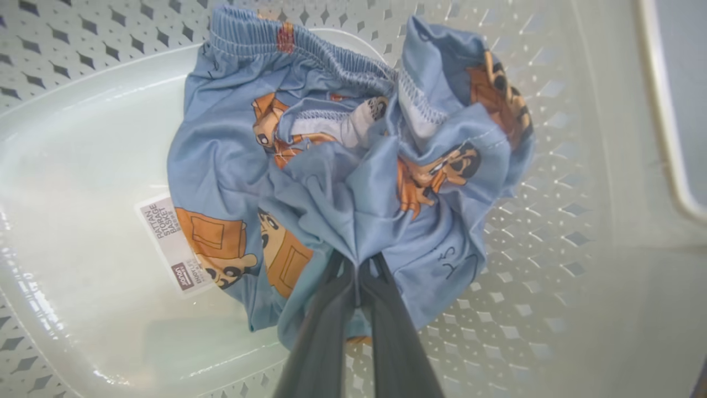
[request] What's the z-distance of point (x=397, y=19) from the camera?
a) 47 mm
b) 190 mm
c) 119 mm
d) 75 mm
[reply] b)
